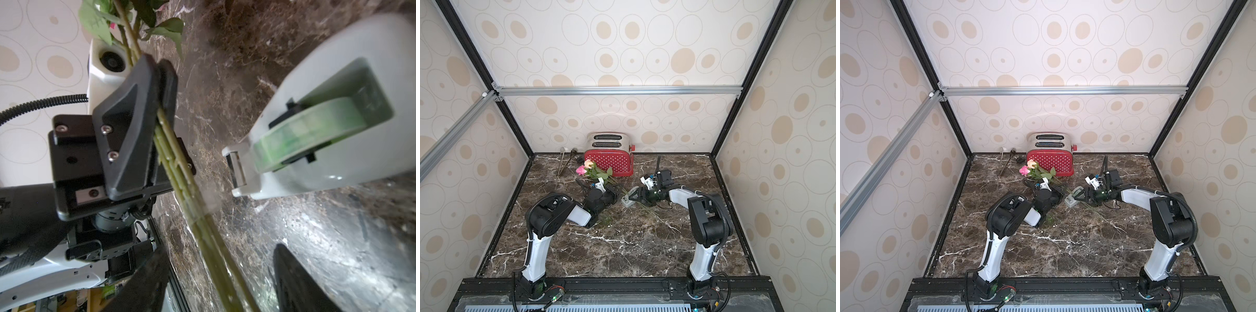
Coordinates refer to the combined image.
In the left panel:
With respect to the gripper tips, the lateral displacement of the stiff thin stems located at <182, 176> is 2.2 centimeters left.
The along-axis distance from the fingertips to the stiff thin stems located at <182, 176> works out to 2.0 centimeters.
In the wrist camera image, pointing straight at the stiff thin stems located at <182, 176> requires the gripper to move up.
